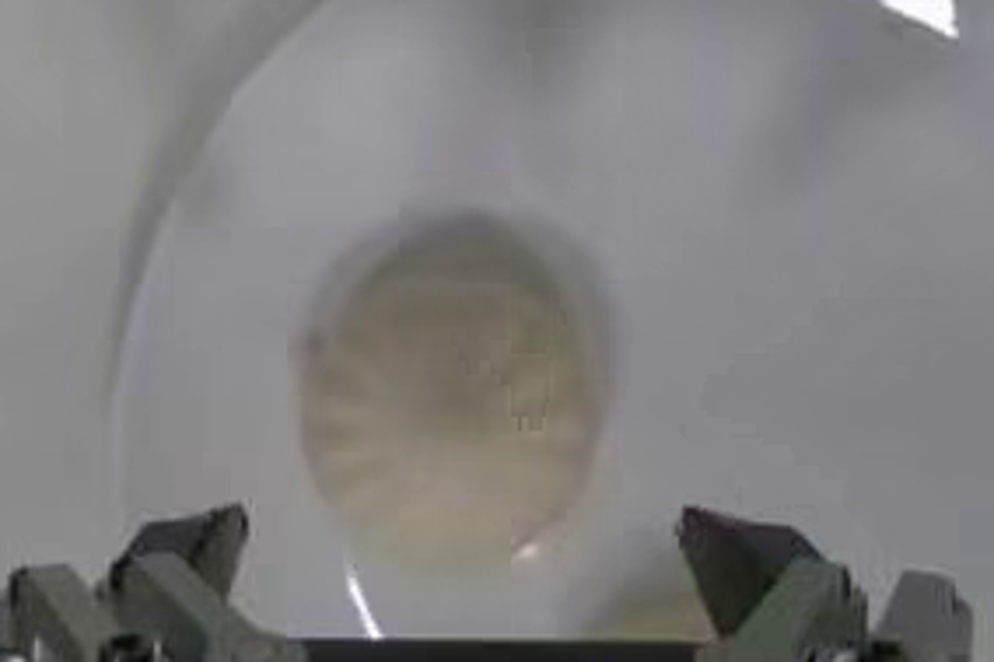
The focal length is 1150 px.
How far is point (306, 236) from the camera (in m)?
0.312
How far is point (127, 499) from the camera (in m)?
0.317
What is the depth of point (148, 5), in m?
0.320
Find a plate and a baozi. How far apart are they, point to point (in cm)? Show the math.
Plate: at (855, 138), depth ≈ 32.4 cm
Baozi: at (453, 390), depth ≈ 32.2 cm
Gap across the image ≈ 13.5 cm
Depth gap = 32.4 - 32.2 = 0.2 cm
Distance = √(gap across the image² + depth gap²) = √(13.5² + 0.2²) = 13.5 cm
